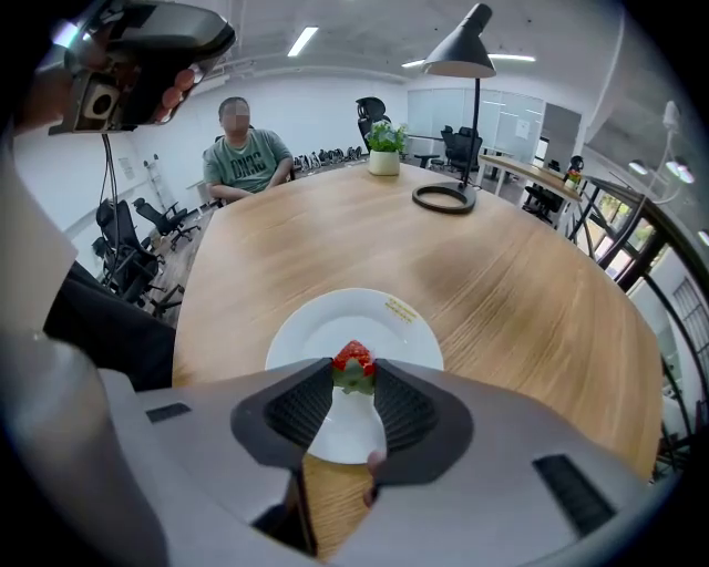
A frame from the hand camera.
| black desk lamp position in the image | <445, 197> |
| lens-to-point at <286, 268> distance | 23.0 cm |
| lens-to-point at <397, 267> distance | 21.5 cm |
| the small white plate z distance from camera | 16.3 cm |
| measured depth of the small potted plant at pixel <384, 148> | 45.3 cm |
